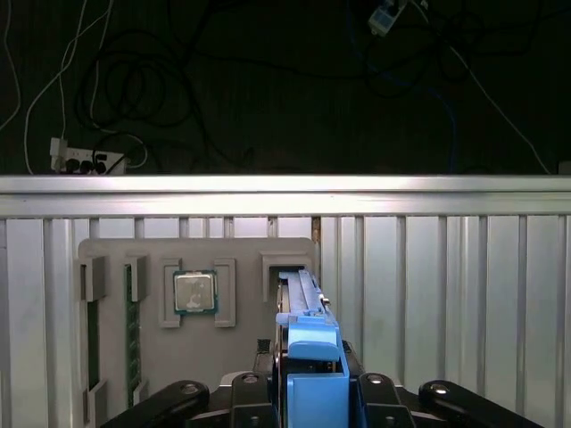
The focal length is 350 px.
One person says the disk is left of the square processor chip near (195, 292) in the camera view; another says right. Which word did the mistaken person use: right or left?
left
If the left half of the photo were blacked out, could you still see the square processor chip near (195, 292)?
no
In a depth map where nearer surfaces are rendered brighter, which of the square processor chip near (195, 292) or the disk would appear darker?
the square processor chip
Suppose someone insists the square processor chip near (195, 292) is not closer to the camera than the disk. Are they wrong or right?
right
